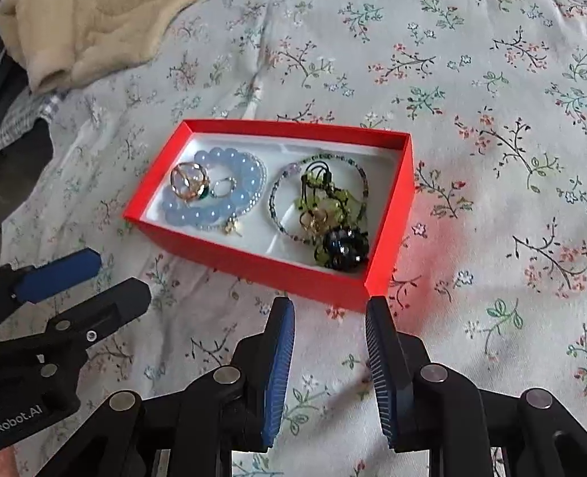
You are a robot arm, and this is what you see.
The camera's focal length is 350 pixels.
how far away is the surface at (x=41, y=292) from the surface at (x=106, y=253)
Give it in cm.
Answer:
12.3
Let me know the depth of the surface at (x=163, y=92). Give it in cm.
Answer:
41.9
So how far is the surface at (x=438, y=24) from the surface at (x=85, y=336)? Give it in cm.
Answer:
36.6
What's the distance between the surface at (x=101, y=381) and the surface at (x=85, y=207)? Give it in cm.
Answer:
21.0
